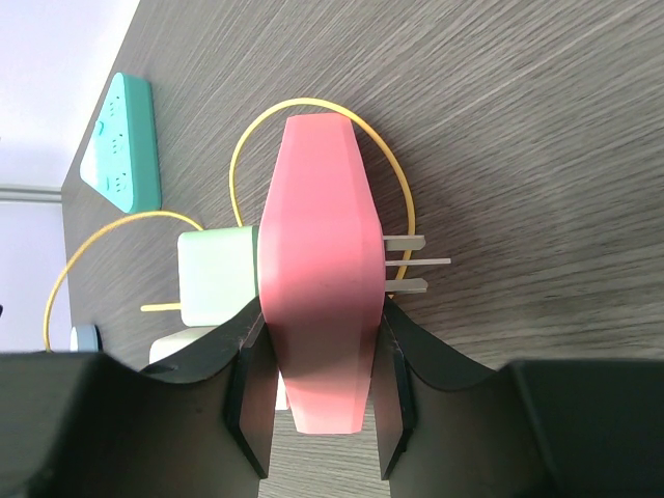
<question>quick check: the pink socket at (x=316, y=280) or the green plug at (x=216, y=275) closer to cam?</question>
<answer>The pink socket is in front.</answer>
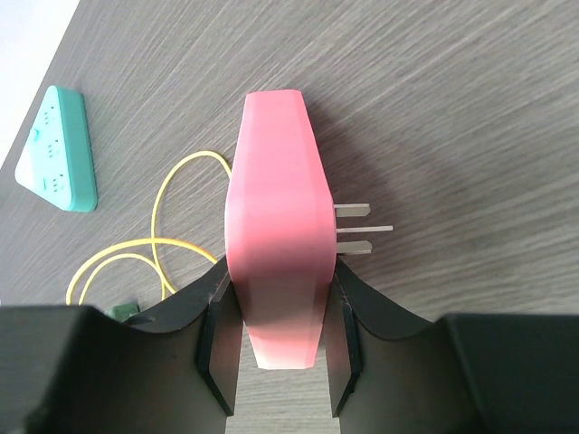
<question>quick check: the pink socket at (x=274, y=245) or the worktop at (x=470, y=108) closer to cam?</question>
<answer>The pink socket is in front.</answer>
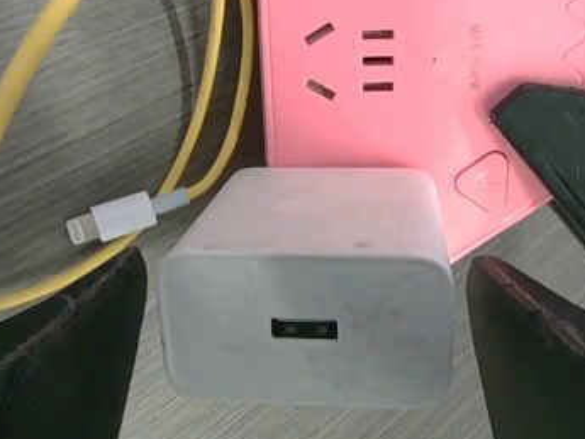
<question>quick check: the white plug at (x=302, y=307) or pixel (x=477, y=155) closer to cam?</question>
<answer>The white plug at (x=302, y=307) is in front.</answer>
